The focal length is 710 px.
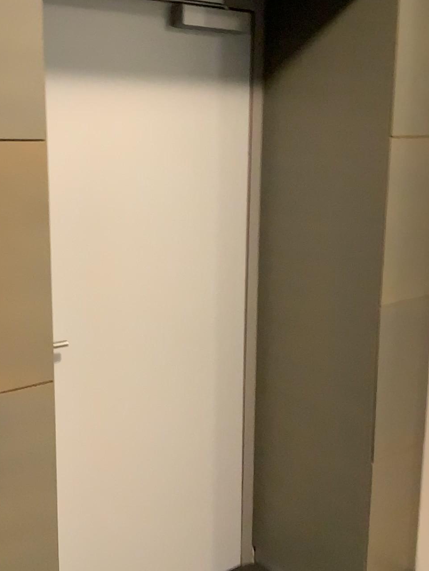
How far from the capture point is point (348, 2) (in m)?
2.10

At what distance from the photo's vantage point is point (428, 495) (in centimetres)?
243

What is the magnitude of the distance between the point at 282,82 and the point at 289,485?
139 cm

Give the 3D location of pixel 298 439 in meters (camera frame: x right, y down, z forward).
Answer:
(0.29, 0.53, 2.48)

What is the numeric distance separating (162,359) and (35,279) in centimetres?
93

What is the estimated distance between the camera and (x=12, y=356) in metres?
1.43

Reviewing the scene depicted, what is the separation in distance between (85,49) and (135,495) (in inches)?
55.3

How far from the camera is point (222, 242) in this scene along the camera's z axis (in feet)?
7.79

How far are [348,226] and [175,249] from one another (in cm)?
55

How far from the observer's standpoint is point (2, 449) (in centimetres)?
144

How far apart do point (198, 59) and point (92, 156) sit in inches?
19.0

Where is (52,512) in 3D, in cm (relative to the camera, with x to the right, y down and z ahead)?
(-35, 49, 154)

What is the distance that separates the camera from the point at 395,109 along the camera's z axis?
2.06m

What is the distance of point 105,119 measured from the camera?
2.00 meters

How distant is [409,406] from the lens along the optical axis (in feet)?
7.65

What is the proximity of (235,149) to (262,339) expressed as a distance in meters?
0.67

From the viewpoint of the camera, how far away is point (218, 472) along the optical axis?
2.55 metres

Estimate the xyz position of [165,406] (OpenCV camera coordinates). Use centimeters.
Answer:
(-16, 40, 234)
